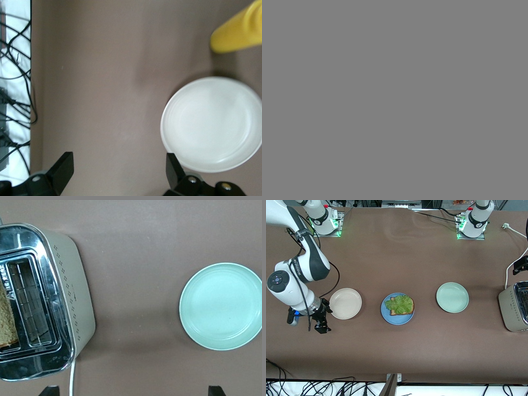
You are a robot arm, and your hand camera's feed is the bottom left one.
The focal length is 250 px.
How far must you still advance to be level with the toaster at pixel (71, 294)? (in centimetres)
Approx. 27.7 centimetres

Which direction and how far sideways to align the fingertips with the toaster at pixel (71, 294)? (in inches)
Left by 5.0 inches

